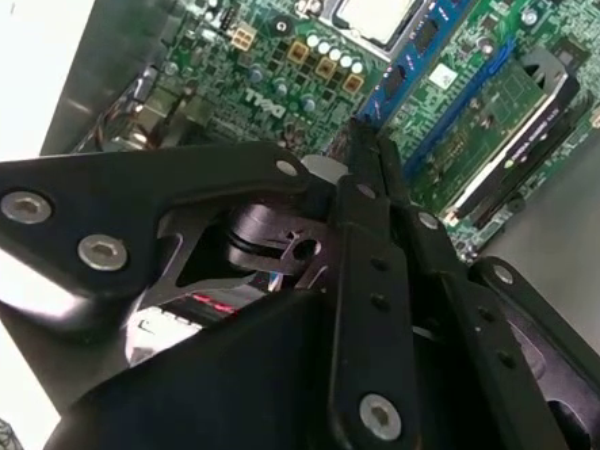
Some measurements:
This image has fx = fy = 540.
| the point at (256, 34) z distance from camera | 30 centimeters |
| camera depth of the point at (436, 38) | 16 centimeters |
| depth gap the point at (354, 90) vs the point at (65, 316) | 24 centimeters |
| more distant: the point at (565, 296) or the point at (331, 224) | the point at (565, 296) |
| measured depth of the point at (209, 316) | 22 centimeters |
| real distance the point at (565, 296) to the point at (354, 90) | 16 centimeters |
